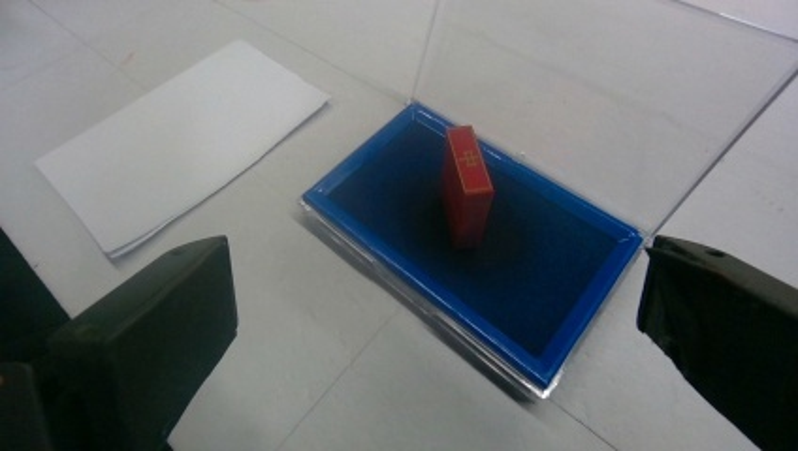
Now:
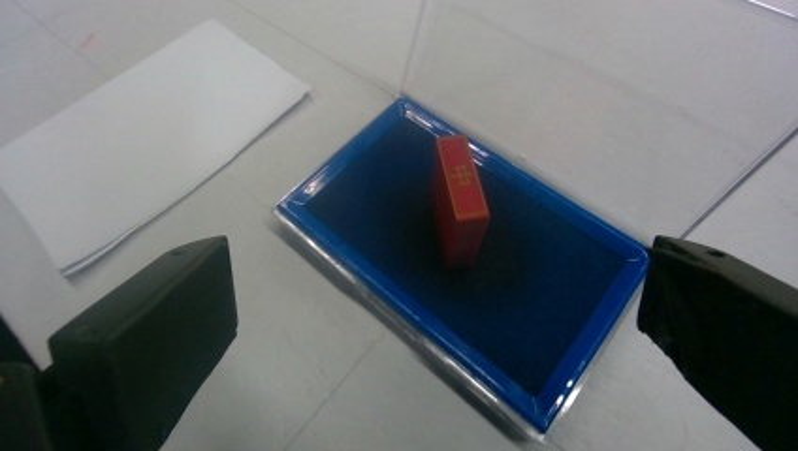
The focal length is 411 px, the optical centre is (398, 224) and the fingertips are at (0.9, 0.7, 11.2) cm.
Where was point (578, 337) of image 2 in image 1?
[575, 307]
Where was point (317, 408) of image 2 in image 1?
[339, 374]
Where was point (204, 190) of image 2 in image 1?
[234, 186]
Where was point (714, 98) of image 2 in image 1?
[695, 104]
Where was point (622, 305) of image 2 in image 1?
[613, 280]
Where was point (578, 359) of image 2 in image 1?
[575, 326]
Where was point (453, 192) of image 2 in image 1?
[461, 172]
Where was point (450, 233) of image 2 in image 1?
[459, 212]
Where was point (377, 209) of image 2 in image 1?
[392, 198]
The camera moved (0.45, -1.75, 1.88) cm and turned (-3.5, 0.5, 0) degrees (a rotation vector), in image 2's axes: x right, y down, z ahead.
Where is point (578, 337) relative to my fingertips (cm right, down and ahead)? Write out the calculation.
Match in image 1: (575, 307)
Lens distortion: small
Corrected for the turn = (575, 307) rotated by (3.5, -0.5, 0) degrees = (569, 281)
Disparity in y = 281 - 337 = -56 px
Pixels from centre = 281 - 224 = 57 px
Depth = (focal length × move down - pixels from centre × move ahead) / disparity = (411 × (-1.75) - 57 × 1.88) / (-56) = (-719.25 - 107.16) / (-56) = -826.41 / (-56) = 14.8 cm
Right of the camera = (x - centre x) × depth / focal length = (578 - 398) × 14.8 / 411 = 6.5 cm
Down from the camera = (y - centre y) × depth / focal length = (337 - 224) × 14.8 / 411 = 4.1 cm
Offset = (right, down, depth) - fingertips = (6.5, 4.1, 14.8) - (0.9, 0.7, 11.2) = (5.6, 3.4, 3.6) cm
Would the fingertips close on that exact spot? no
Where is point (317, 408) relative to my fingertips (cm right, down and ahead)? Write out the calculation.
Match in image 1: (339, 374)
Lens distortion: small
Corrected for the turn = (339, 374) rotated by (3.5, -0.5, 0) degrees = (337, 346)
Disparity in y = 346 - 408 = -62 px
Pixels from centre = 346 - 224 = 122 px
Depth = (focal length × move down - pixels from centre × move ahead) / disparity = (411 × (-1.75) - 122 × 1.88) / (-62) = (-719.25 - 229.36) / (-62) = -948.61 / (-62) = 15.3 cm
Right of the camera = (x - centre x) × depth / focal length = (317 - 398) × 15.3 / 411 = -3.0 cm
Down from the camera = (y - centre y) × depth / focal length = (408 - 224) × 15.3 / 411 = 6.8 cm
Offset = (right, down, depth) - fingertips = (-3.0, 6.8, 15.3) - (0.9, 0.7, 11.2) = (-3.9, 6.1, 4.1) cm
Would the fingertips close on that exact spot? no
